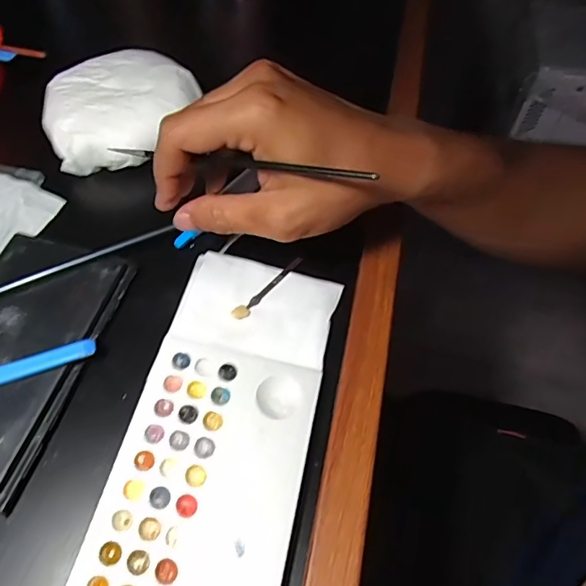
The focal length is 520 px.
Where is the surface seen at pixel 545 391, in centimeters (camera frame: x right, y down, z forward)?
(51.0, 19.4, 112.9)

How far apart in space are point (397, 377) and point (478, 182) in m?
0.883

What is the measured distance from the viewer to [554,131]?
0.980 m

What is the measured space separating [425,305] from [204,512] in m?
0.908

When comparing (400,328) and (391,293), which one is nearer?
(391,293)

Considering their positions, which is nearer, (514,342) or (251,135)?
(251,135)

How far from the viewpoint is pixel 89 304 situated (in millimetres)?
313

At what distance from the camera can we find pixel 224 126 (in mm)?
237

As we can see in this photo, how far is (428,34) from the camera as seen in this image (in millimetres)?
1110

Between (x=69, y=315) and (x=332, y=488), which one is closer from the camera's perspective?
(x=332, y=488)

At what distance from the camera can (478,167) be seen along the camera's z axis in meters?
0.286

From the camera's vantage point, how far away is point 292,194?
0.846ft

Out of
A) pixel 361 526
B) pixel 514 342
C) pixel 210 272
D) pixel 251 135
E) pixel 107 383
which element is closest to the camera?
pixel 251 135

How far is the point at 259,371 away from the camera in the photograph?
0.970 ft

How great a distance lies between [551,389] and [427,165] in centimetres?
100.4

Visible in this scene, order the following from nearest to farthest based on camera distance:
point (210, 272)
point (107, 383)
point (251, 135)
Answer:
point (251, 135) → point (107, 383) → point (210, 272)

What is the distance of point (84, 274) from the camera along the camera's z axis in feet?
1.054

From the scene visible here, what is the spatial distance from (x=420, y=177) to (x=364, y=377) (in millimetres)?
115

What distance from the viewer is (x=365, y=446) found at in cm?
27.9

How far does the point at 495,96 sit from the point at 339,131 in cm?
122.8

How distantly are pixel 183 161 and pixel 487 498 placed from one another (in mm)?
394

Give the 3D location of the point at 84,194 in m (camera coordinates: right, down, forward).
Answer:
(-0.167, -0.079, 0.396)

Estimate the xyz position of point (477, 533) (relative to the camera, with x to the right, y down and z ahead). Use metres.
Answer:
(0.149, 0.195, 0.463)
